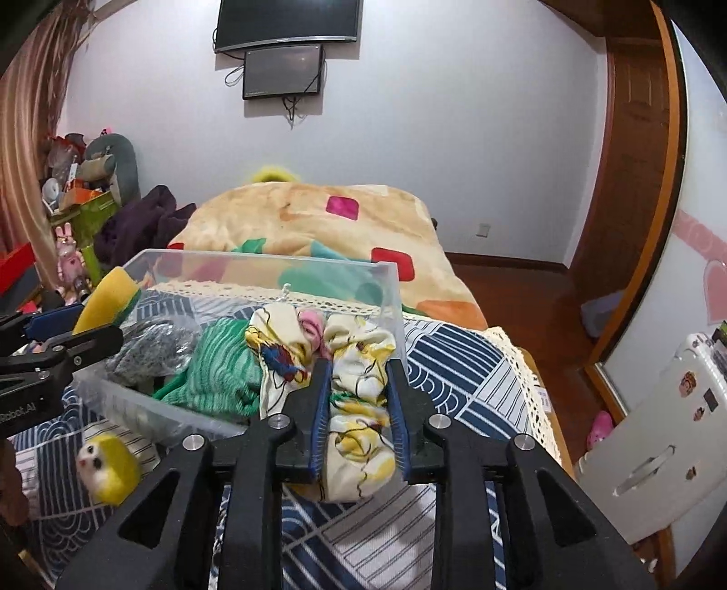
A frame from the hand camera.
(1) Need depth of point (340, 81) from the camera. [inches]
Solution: 43.2
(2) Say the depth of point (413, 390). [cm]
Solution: 9.5
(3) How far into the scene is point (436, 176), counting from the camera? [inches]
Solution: 56.4
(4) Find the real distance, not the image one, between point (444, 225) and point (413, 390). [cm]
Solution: 168.1
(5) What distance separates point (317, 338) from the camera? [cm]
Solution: 12.4
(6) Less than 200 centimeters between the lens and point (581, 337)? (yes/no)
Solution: yes
